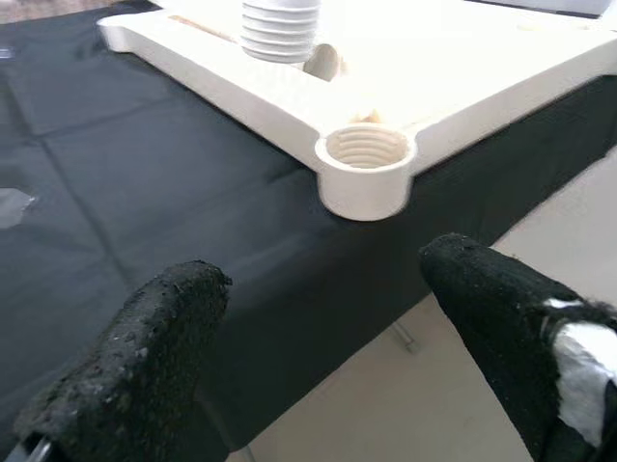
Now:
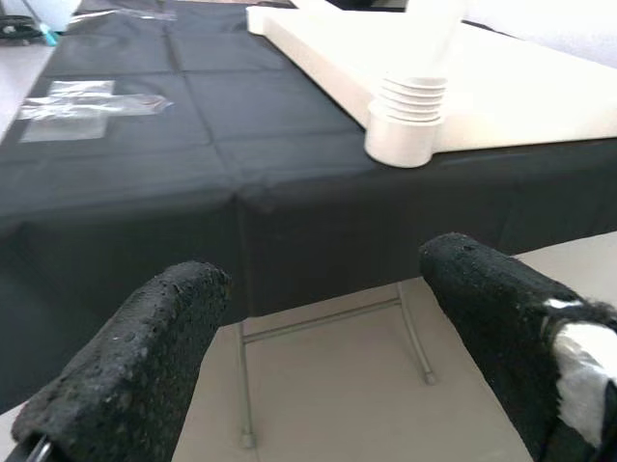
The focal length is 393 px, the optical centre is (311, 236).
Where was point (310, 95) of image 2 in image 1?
[218, 129]
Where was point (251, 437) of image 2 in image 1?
out of view
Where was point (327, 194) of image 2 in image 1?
[296, 289]
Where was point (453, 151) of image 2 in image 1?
[423, 170]
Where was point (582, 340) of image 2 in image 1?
on the gripper
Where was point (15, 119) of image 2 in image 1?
out of view
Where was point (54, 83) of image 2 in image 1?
out of view
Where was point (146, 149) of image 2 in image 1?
[12, 299]
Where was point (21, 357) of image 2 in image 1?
out of view
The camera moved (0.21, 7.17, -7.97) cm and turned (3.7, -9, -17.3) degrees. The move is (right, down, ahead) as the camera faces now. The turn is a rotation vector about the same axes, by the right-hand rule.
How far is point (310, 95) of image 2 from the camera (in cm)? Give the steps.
In image 1: (218, 129)
Lens distortion: small
Without the rotation = (218, 129) rotated by (-3.7, 9, 17.3) degrees = (312, 144)
Disparity in y = 144 − 95 = 49 px
Pixels from centre = 144 − 236 = -92 px
Depth = (focal length × move down − pixels from centre × move ahead) ÷ disparity = (393 × 7.17 − (-92) × (-7.97)) ÷ 49 = (2817.81 − 733.24) ÷ 49 = 2084.57 ÷ 49 = 42.5 cm
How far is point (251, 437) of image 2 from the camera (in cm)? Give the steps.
In image 1: out of view, so can't triangulate
Depth ≈ 81.1 cm
